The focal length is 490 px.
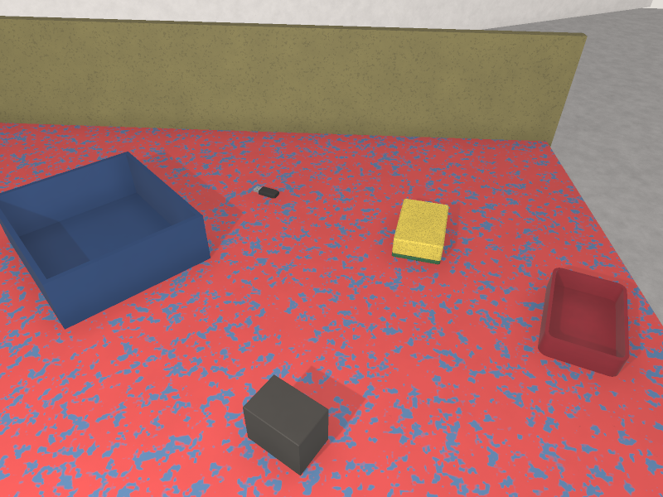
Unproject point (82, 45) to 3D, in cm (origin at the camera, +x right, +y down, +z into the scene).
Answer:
(-47.7, -39.0, 94.5)

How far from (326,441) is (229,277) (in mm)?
282

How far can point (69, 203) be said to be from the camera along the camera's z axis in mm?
783

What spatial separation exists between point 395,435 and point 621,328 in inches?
12.62

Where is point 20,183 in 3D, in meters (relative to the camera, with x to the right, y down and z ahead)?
(-0.553, -0.116, 0.875)

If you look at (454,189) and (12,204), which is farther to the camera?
(454,189)

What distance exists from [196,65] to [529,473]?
34.57 inches

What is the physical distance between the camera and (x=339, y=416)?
1.747 feet

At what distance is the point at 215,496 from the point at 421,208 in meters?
0.499

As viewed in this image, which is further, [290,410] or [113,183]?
[113,183]

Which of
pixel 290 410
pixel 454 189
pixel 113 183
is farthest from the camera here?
pixel 454 189

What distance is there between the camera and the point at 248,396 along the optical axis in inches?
21.64

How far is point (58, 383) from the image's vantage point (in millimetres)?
559

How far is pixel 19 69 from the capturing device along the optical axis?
98.1 cm

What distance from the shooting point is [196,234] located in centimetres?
68.8

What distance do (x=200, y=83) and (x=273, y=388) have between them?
711 millimetres

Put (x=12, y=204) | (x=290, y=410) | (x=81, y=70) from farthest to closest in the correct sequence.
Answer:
(x=81, y=70) → (x=12, y=204) → (x=290, y=410)

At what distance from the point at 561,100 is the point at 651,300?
0.909 m

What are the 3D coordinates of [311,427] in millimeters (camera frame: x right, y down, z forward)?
(-19, 167, 459)

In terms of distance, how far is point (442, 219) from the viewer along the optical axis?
75.5cm

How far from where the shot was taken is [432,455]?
1.640 feet

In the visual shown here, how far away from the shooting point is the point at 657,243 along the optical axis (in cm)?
176.5
